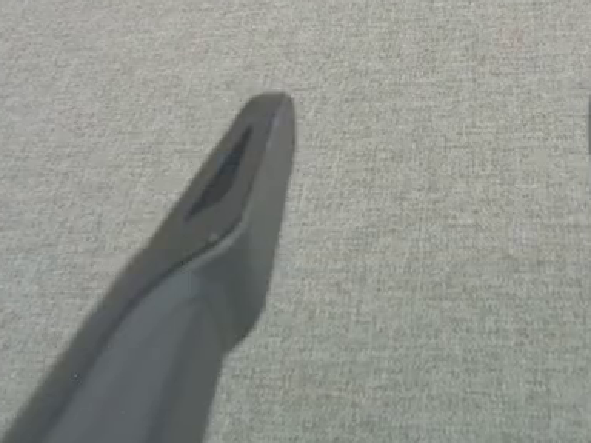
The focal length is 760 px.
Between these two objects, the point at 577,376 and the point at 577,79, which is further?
the point at 577,79

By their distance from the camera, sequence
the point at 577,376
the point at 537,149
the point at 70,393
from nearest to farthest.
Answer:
the point at 70,393 < the point at 577,376 < the point at 537,149

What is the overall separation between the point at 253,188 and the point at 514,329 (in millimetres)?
115

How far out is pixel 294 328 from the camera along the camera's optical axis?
0.20m

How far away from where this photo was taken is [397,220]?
0.21 m

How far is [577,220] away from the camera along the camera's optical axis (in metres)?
0.19

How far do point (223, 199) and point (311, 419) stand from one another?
0.374 feet

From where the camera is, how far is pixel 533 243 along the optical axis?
195 millimetres

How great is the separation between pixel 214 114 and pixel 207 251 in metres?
0.17

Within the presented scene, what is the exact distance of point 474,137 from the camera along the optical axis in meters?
0.22

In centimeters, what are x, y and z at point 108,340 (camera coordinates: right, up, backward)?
(-1.7, -1.0, -7.5)

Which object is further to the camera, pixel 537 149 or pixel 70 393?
pixel 537 149

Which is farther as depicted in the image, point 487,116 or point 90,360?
point 487,116

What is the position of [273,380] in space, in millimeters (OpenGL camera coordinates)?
(-5, -38, -200)

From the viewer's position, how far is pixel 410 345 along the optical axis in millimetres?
193

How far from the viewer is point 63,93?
282 mm

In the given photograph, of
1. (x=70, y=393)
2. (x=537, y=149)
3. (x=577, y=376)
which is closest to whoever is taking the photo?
(x=70, y=393)

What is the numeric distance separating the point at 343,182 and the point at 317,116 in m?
0.03

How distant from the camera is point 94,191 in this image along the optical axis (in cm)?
24.9

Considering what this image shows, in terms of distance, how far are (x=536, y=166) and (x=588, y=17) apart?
2.42 inches

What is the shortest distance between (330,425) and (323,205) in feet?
0.20

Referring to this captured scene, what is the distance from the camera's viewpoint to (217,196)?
0.10m

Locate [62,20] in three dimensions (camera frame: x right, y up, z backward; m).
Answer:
(-0.094, 0.082, -0.310)
